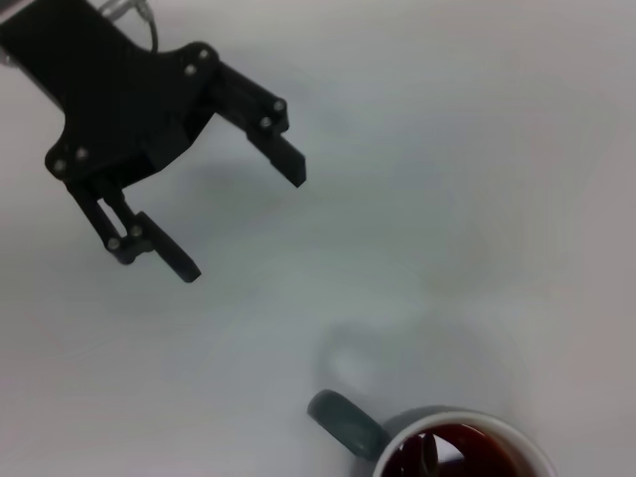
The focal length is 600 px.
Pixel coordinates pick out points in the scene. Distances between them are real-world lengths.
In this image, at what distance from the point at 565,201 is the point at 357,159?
0.431 feet

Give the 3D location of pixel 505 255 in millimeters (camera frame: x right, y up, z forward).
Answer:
(108, -10, 362)

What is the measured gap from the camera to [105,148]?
25.7cm

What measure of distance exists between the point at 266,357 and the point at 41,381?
12.6cm

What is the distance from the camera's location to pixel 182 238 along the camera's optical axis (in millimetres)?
369

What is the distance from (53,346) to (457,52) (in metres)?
0.318

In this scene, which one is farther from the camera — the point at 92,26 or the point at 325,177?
the point at 325,177

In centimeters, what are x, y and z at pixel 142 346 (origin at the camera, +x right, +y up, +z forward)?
(-10.4, -6.1, 34.5)

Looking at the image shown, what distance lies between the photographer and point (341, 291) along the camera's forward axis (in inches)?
13.99

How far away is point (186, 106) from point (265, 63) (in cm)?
16.6

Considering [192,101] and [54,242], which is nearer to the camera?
[192,101]

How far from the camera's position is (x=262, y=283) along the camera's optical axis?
35.8 cm

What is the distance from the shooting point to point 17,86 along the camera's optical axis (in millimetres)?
410

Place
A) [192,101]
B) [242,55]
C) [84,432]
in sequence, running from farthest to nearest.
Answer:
1. [242,55]
2. [84,432]
3. [192,101]

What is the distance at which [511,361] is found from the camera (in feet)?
1.114

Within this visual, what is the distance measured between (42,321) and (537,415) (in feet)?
0.929

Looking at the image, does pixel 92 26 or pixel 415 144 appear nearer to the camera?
pixel 92 26

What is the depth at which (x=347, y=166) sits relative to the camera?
385 millimetres

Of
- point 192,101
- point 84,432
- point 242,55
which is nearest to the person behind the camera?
point 192,101

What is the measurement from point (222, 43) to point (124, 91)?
6.82 inches

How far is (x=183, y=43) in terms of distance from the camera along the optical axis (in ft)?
1.384

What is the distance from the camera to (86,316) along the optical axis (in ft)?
1.154

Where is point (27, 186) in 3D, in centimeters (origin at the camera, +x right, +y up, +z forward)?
(-18.7, 3.4, 38.3)
